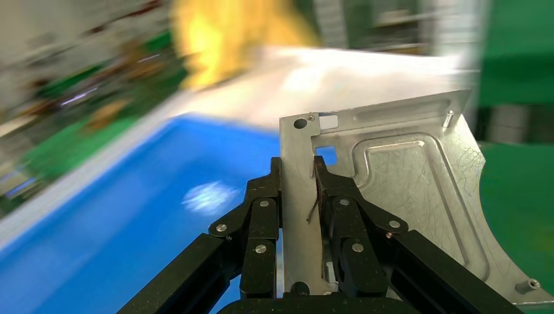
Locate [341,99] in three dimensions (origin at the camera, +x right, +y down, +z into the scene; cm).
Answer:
(11.1, -10.7, 49.5)

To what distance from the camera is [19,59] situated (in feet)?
8.103

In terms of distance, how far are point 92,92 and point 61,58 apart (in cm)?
48.9

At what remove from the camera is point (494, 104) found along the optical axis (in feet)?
3.698

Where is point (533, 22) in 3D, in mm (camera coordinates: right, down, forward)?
(950, -512, 1050)

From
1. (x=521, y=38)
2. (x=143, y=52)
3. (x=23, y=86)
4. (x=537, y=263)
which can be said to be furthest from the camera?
(x=143, y=52)

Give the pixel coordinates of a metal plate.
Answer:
[399,189]

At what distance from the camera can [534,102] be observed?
1.070 m

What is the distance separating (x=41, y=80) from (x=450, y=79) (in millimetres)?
3262

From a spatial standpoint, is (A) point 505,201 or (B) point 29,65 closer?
(A) point 505,201

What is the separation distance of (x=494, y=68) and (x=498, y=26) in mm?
196

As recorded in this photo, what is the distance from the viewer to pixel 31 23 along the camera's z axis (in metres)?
2.515

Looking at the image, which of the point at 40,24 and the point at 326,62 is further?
the point at 40,24

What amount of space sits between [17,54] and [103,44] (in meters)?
0.687

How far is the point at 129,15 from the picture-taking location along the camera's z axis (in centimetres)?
300.8

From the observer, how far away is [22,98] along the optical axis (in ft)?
8.184

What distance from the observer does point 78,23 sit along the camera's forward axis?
2732mm

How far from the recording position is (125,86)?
2.745 meters
